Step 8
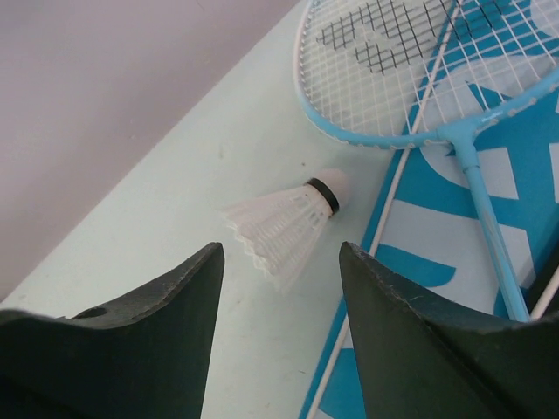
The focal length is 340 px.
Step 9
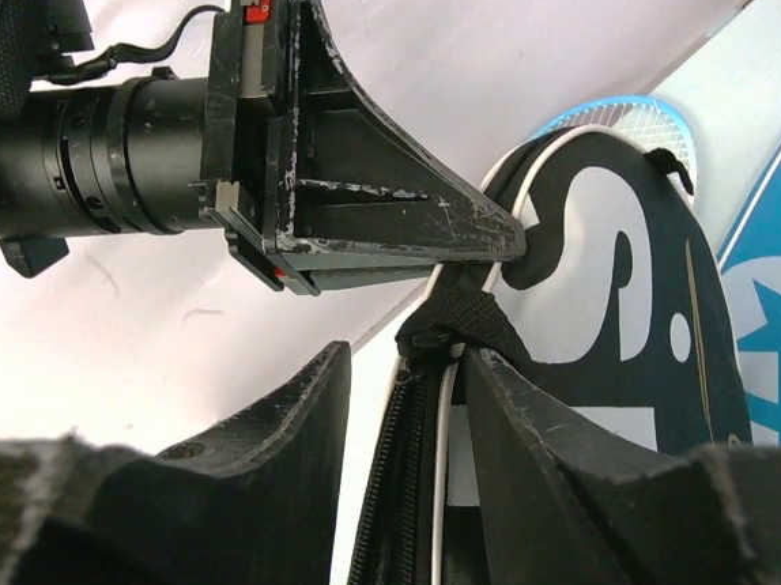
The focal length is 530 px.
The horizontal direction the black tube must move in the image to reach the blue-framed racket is right.
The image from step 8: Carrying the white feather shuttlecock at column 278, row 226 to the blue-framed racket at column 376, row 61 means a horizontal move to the right in the frame.
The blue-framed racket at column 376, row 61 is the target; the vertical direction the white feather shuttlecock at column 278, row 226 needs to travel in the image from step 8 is up.
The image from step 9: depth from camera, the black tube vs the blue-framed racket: closer
